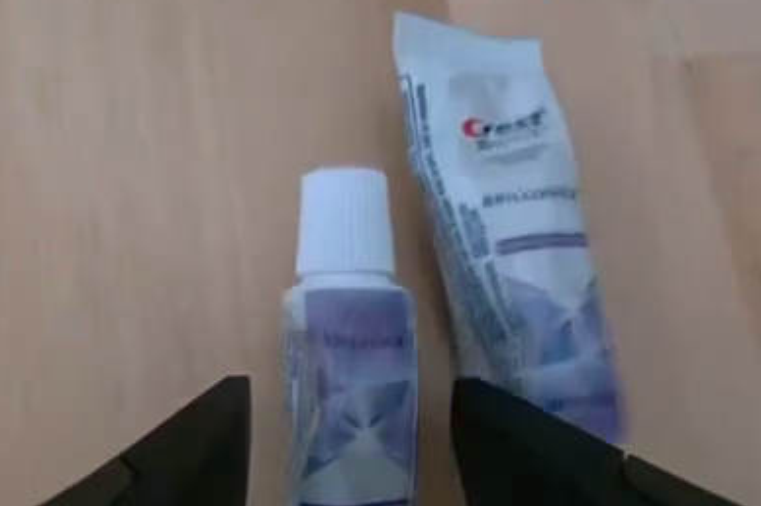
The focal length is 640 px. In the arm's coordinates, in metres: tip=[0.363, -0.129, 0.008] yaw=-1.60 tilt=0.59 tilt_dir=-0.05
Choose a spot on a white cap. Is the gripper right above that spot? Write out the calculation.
White cap: pixel (346, 226)
Spot straight below the gripper: (356, 410)
Gap right in the picture ~ -0.002 m
Gap up in the picture ~ 0.029 m
Picture right, in the arm's axes = (cos(yaw), sin(yaw)) = (cos(-1.60), sin(-1.60)) = (-0.029, -1.000)
Picture up, in the arm's axes = (-sin(yaw), cos(yaw)) = (1.000, -0.029)
Move = gap right * picture right + gap up * picture up = -0.002 * (-0.029, -1.000) + 0.029 * (1.000, -0.029) = (0.029, 0.001) m
New position = tip + move = (0.363, -0.129) + (0.029, 0.001) = (0.392, -0.128) m
Distance to move = sqrt(0.029**2 + 0.001**2) = 0.029 m
Lined up (within 0.02 m)? 0.029 >= 0.02, so no
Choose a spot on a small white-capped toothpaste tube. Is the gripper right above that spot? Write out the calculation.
Small white-capped toothpaste tube: pixel (495, 167)
Spot straight below the gripper: (356, 410)
Gap right in the picture ~ 0.025 m
Gap up in the picture ~ 0.041 m
Picture right, in the arm's axes = (cos(yaw), sin(yaw)) = (cos(-1.60), sin(-1.60)) = (-0.029, -1.000)
Picture up, in the arm's axes = (-sin(yaw), cos(yaw)) = (1.000, -0.029)
Move = gap right * picture right + gap up * picture up = 0.025 * (-0.029, -1.000) + 0.041 * (1.000, -0.029) = (0.040, -0.026) m
New position = tip + move = (0.363, -0.129) + (0.040, -0.026) = (0.403, -0.155) m
Distance to move = sqrt(0.040**2 + (-0.026)**2) = 0.048 m
Lined up (within 0.02 m)? 0.048 >= 0.02, so no
